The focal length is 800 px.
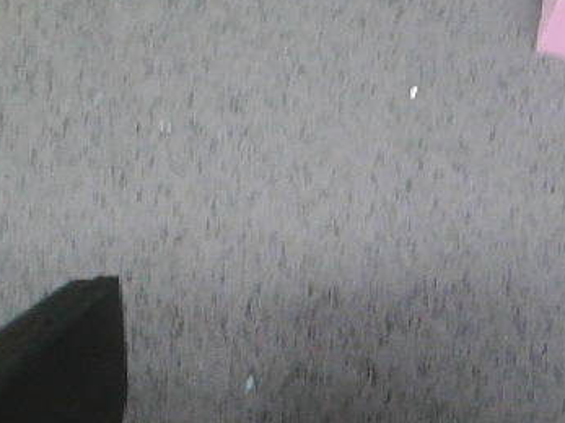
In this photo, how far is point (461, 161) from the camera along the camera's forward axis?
347 millimetres

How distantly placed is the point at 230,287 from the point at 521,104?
154 mm

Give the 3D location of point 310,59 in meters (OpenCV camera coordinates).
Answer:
(0.013, -0.071, 0.370)

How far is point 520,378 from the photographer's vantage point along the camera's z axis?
313 mm

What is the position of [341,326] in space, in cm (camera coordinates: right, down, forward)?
(2.4, 4.6, 32.5)

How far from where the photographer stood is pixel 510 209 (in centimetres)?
33.8

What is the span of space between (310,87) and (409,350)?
0.127 m

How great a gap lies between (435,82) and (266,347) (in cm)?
14.1

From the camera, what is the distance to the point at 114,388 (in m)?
0.109

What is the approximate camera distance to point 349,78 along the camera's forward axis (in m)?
0.364

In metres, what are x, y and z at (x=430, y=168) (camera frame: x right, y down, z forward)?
(0.065, -0.019, 0.347)

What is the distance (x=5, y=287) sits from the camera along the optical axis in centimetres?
34.1

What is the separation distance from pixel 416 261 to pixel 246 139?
92mm

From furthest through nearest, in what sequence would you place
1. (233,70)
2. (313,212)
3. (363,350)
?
(233,70) → (313,212) → (363,350)

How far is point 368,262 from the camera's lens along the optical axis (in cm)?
33.3

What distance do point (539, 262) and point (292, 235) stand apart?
10.5cm

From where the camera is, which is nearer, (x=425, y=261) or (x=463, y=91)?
(x=425, y=261)

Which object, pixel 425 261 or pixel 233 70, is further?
pixel 233 70

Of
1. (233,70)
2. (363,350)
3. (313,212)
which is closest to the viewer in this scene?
(363,350)

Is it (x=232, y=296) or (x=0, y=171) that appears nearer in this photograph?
(x=232, y=296)

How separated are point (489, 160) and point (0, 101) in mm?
220

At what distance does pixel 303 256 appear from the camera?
336 millimetres

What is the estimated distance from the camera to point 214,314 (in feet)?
1.084
